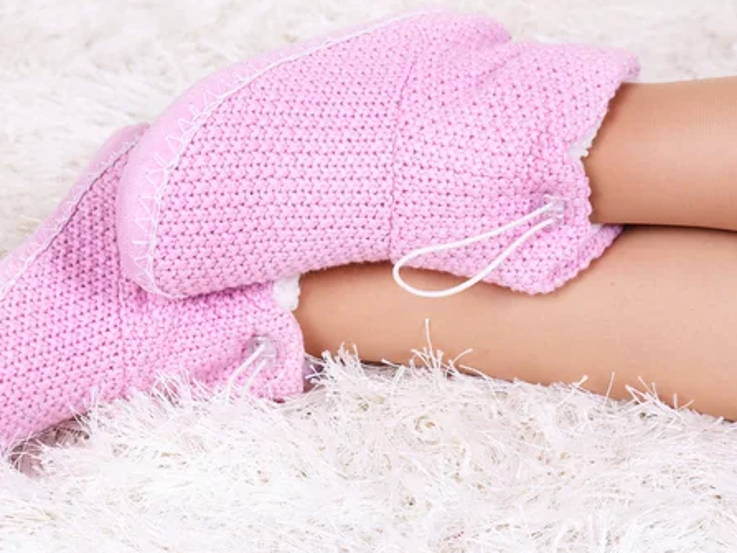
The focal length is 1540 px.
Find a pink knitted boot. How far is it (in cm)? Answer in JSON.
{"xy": [376, 160], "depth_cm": 84.3}
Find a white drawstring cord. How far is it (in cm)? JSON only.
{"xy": [478, 238], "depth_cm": 83.4}
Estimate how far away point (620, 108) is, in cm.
84.5
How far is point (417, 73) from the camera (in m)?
0.861
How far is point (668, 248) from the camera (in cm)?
85.1
